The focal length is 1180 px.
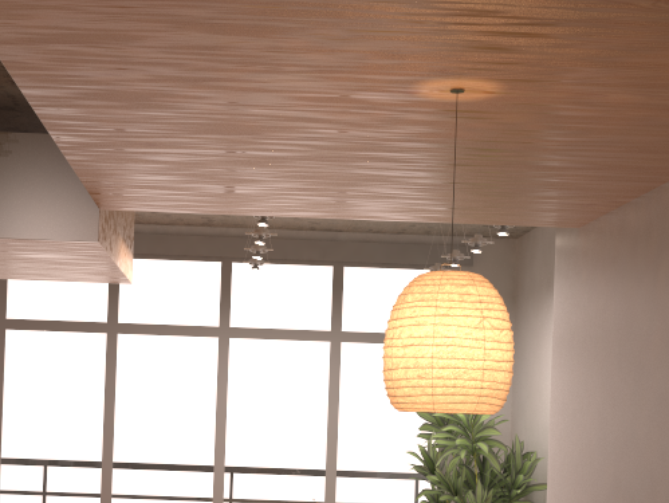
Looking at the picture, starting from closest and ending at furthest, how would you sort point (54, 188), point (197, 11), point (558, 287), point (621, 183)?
point (197, 11) → point (621, 183) → point (54, 188) → point (558, 287)

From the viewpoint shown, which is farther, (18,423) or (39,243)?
(18,423)

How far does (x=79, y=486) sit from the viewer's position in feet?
34.2

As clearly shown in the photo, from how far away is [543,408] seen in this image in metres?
9.77

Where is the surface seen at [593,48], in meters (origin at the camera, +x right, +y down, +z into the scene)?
(0.72, -0.56, 3.48)

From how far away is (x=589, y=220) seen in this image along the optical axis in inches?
249

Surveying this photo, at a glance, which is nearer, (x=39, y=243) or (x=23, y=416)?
(x=39, y=243)

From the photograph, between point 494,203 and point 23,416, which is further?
point 23,416

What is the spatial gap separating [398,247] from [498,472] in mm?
2645

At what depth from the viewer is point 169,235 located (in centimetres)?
1076

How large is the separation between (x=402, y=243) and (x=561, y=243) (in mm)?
4131

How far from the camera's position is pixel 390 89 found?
154 inches

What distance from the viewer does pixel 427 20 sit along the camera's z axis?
10.7 feet

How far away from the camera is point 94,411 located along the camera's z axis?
34.6 feet

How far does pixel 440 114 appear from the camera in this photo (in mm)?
4229

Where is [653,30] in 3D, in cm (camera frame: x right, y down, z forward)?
(84, -58, 331)

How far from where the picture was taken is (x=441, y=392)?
360 cm

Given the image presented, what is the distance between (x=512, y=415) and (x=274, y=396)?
2.17 metres

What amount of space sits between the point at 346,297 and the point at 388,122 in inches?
259

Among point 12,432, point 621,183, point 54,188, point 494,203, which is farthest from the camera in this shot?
point 12,432

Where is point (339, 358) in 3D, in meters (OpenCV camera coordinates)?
(0.05, 0.98, 10.78)

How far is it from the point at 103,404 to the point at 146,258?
1388mm

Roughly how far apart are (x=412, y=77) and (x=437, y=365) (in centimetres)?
90
